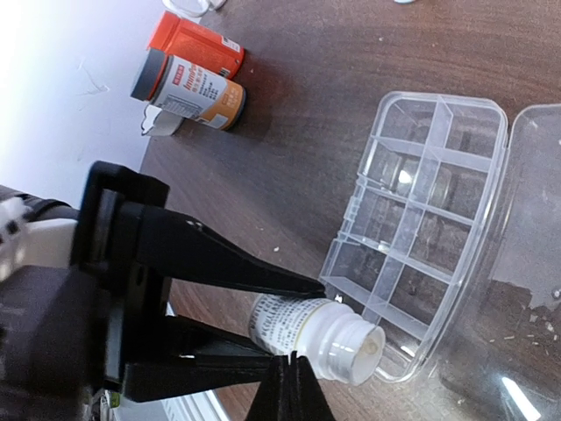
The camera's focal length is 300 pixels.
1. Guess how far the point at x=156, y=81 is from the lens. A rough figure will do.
about 23 cm
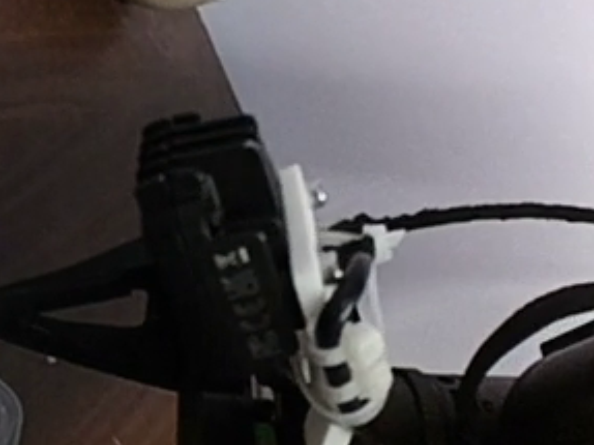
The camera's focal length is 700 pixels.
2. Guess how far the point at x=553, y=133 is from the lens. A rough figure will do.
about 62 cm
